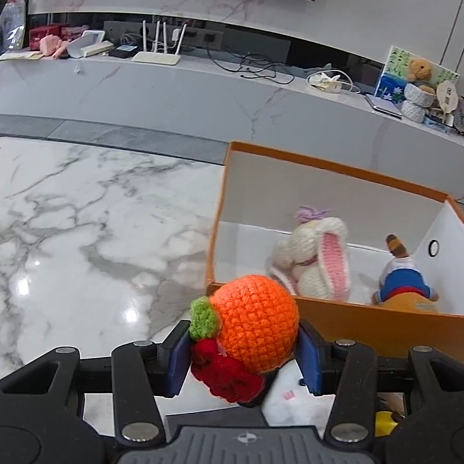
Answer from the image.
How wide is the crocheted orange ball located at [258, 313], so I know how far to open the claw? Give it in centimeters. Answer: 3.2
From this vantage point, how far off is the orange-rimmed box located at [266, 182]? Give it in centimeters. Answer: 41.3
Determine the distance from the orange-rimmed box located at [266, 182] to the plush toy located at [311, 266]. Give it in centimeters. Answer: 11.5
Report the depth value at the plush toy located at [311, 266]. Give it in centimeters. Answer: 36.6
